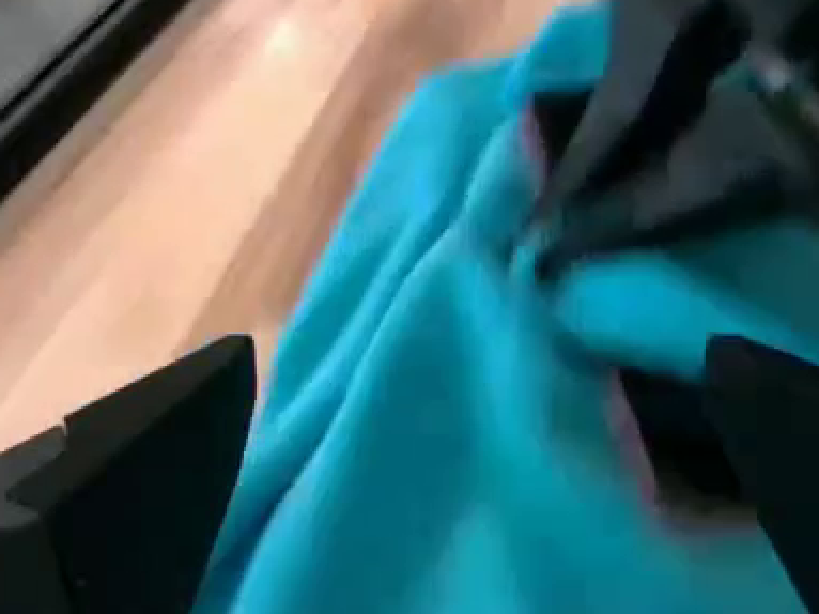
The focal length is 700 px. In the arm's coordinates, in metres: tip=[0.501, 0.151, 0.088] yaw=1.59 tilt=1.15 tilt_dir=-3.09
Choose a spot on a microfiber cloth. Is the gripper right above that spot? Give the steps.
Microfiber cloth: pixel (441, 501)
Spot straight below the gripper: (492, 552)
Offset right in the image ~ -0.012 m
Offset up in the image ~ 0.013 m
Image right, in the arm's axes = (cos(yaw), sin(yaw)) = (cos(1.59), sin(1.59)) = (-0.019, 1.000)
Image up, in the arm's axes = (-sin(yaw), cos(yaw)) = (-1.000, -0.019)
Move = offset right * image right + offset up * image up = -0.012 * (-0.019, 1.000) + 0.013 * (-1.000, -0.019) = (-0.013, -0.012) m
New position = tip + move = (0.501, 0.151) + (-0.013, -0.012) = (0.488, 0.139) m
Length of the move = sqrt((-0.013)**2 + (-0.012)**2) = 0.018 m
Lined up (within 0.02 m)? 0.018 < 0.02, so yes
